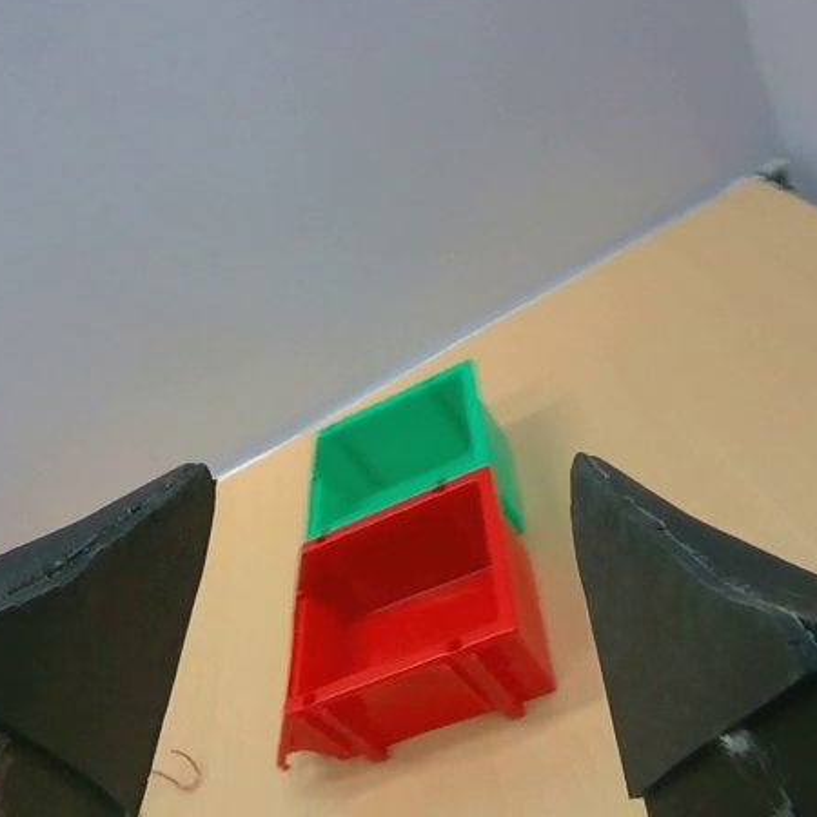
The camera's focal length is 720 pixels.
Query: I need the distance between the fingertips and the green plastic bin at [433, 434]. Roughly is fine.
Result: I estimate 17 in.
